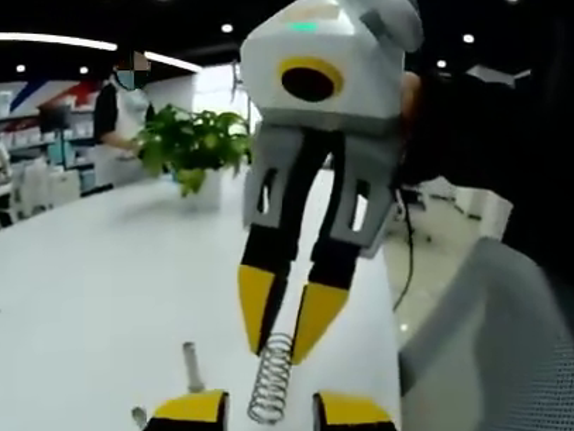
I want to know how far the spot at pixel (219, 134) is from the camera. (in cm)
The camera is 81.0 centimetres from the spot at pixel (219, 134).

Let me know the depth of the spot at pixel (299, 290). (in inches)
About 17.3 inches.

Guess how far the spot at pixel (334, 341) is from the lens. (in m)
Maybe 0.324 metres.

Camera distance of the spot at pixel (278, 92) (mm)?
Roughly 134 millimetres.

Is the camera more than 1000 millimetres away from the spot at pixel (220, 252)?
no

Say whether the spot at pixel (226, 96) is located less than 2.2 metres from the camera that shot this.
no

